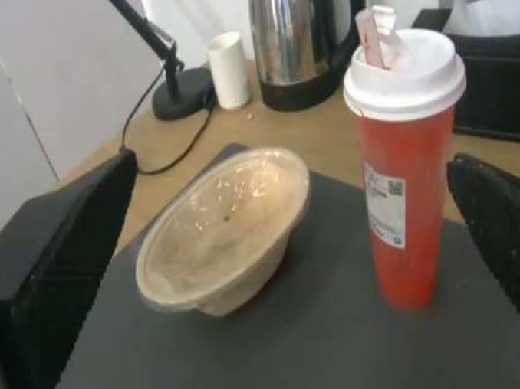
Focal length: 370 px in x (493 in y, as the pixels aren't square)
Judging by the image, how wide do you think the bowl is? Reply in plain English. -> 0.134 meters or so.
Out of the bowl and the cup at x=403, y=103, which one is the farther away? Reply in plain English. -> It's the bowl.
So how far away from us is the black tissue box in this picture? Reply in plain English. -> About 0.466 meters from the camera.
